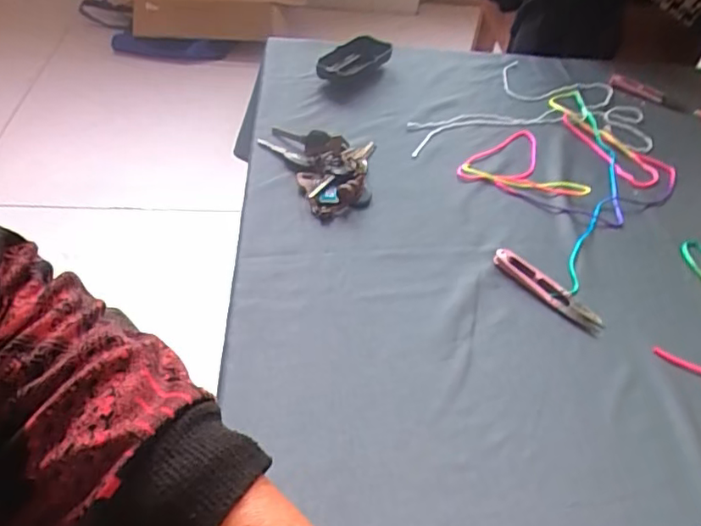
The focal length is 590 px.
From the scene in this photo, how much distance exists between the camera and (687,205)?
23.89 inches

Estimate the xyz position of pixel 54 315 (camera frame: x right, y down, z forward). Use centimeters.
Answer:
(-14.2, 2.5, 28.1)

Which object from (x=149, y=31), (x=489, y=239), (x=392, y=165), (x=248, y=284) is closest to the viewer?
(x=248, y=284)

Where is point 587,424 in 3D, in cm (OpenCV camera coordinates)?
(16.4, 11.2, 40.5)

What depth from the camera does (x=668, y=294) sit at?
0.51m

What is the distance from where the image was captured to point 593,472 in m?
0.38

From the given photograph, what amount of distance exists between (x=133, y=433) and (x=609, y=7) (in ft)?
2.98

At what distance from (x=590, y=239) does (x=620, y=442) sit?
0.22 meters

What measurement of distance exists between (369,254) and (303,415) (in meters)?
0.17

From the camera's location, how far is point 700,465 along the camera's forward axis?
0.39m

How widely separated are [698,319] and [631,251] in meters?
0.09

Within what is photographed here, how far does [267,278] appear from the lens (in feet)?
1.57

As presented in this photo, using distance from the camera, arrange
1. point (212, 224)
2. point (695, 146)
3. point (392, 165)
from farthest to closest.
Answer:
point (212, 224), point (695, 146), point (392, 165)

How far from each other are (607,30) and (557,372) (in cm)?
69.8

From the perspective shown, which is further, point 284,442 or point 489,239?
point 489,239

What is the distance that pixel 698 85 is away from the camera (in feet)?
2.70

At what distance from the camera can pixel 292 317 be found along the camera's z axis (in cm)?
45.4

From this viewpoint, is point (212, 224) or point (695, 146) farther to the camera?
point (212, 224)

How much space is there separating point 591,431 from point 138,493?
301 mm

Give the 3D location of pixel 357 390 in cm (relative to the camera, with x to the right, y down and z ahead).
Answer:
(0.5, 8.9, 40.8)

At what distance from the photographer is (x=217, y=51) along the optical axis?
1774 millimetres

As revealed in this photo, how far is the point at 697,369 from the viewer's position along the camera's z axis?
44.9 cm
